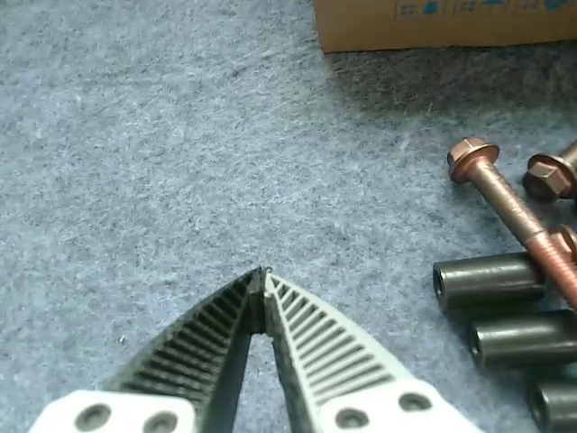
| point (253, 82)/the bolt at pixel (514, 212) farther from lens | point (253, 82) |
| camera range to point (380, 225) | 16.9 centimetres |
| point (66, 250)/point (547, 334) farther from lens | point (66, 250) |
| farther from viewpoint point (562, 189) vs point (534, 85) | point (534, 85) |
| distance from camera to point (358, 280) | 16.5 centimetres |
